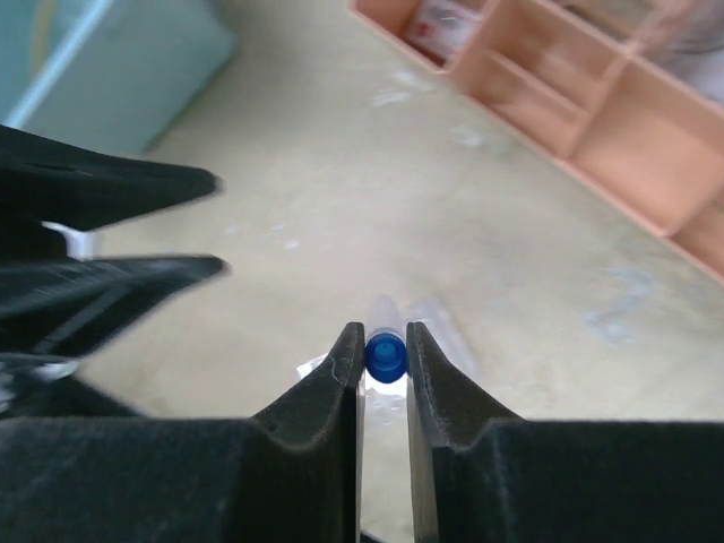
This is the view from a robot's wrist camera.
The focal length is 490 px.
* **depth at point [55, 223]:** 222 mm
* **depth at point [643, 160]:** 303 mm
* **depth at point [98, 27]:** 339 mm
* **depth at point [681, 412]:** 324 mm
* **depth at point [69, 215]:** 217 mm
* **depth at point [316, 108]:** 432 mm
